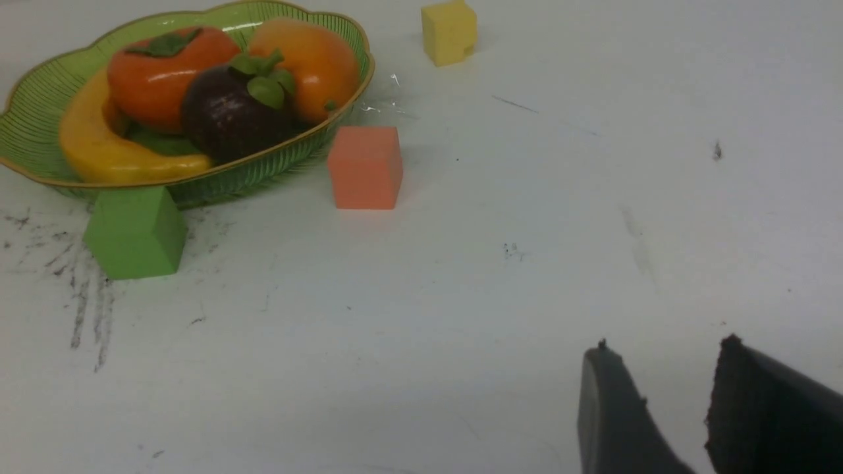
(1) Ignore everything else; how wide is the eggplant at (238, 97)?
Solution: Something like 7.4 cm.
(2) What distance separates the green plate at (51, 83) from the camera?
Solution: The camera is 42.8 cm from the green plate at (51, 83).
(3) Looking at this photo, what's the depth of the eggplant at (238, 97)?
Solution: It's roughly 36.4 cm from the lens.
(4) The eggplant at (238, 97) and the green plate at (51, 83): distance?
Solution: roughly 16.9 cm
